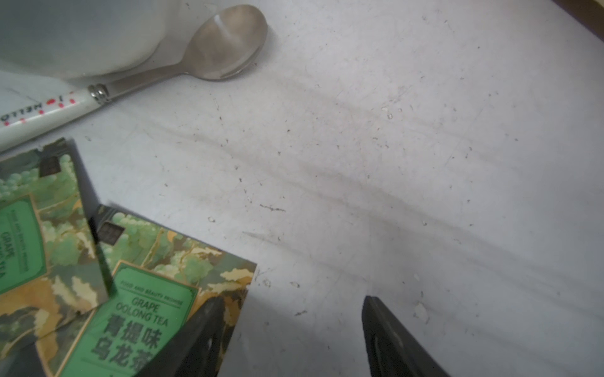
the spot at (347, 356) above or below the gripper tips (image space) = Below.
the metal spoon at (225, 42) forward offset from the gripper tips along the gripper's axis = 76 mm.
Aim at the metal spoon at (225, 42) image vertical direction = Up.
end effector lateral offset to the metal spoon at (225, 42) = Left by 39 mm.
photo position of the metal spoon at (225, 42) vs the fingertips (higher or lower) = Higher.
